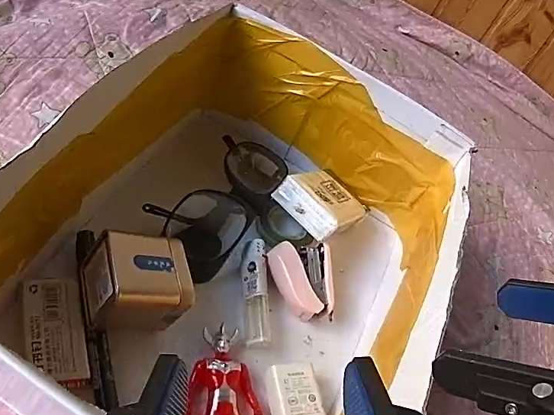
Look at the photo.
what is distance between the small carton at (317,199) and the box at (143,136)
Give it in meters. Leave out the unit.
0.139
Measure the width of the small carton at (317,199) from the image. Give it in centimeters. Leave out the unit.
5.7
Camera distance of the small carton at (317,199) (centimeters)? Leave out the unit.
34.4
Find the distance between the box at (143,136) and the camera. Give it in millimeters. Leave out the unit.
339
